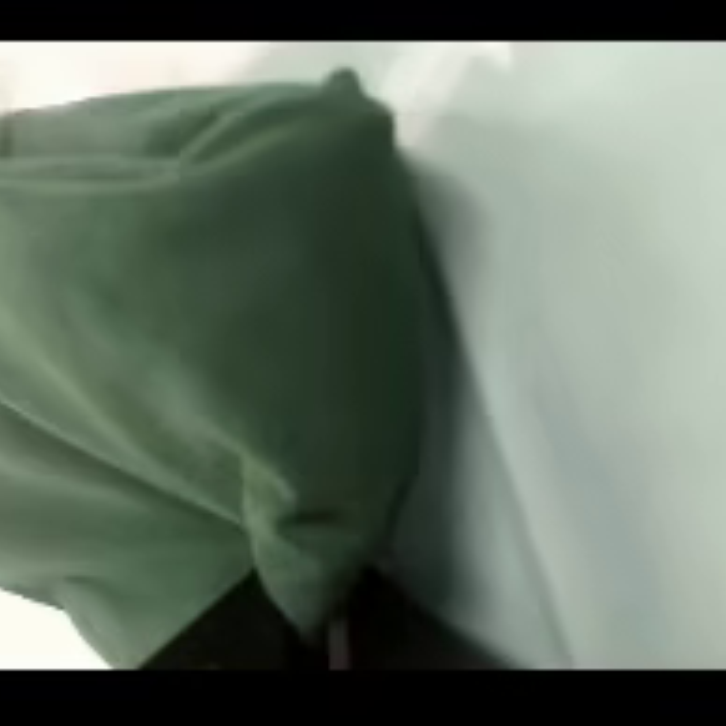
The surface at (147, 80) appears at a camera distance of 15.1 cm.
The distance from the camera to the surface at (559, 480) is 11.1 cm.
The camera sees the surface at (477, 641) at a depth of 13.6 cm.
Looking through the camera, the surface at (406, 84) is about 10.8 cm away.
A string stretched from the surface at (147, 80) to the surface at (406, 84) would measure 6.3 cm.
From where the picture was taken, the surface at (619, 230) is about 9.3 cm away.
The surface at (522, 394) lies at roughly 11.1 cm from the camera.
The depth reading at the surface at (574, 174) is 9.4 cm.
